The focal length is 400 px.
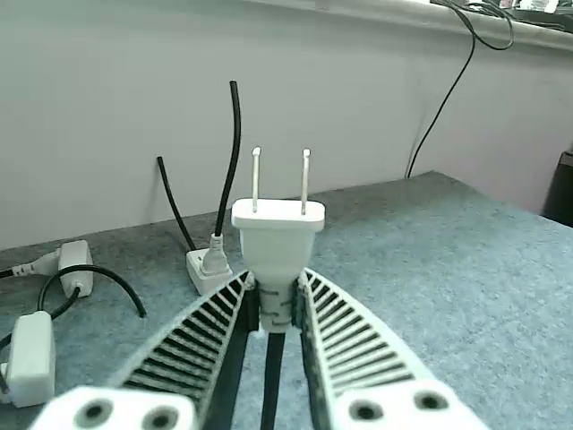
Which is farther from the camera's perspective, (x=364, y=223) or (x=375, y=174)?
(x=375, y=174)

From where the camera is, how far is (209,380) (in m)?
0.084

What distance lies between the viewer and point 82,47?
352 millimetres

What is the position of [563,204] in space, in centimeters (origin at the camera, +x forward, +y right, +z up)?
(113.0, 77.2, 3.3)

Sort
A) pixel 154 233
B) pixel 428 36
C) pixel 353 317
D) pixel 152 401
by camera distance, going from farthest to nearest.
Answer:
pixel 428 36, pixel 154 233, pixel 353 317, pixel 152 401

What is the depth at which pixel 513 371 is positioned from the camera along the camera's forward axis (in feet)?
1.012

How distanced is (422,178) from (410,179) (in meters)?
0.022

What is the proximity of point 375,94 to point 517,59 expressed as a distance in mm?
359

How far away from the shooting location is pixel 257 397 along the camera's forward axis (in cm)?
26.2

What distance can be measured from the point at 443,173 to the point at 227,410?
0.744m

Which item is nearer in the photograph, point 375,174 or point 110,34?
point 110,34

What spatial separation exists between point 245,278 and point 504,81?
79.4 cm

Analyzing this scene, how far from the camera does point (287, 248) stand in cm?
11.3

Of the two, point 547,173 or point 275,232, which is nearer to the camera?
point 275,232

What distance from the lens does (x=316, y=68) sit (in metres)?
0.503

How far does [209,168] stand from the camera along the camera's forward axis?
476mm

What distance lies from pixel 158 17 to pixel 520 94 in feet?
2.376

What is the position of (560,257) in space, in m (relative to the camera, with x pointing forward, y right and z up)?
(0.483, 0.326, -0.049)

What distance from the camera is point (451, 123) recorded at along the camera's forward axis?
27.96 inches

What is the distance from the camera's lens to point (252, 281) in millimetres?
124

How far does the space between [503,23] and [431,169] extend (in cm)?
24.9

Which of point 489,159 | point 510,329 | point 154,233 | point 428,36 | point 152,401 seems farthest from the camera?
point 489,159

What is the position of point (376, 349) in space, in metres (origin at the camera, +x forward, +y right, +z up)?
(0.089, 0.020, -0.029)
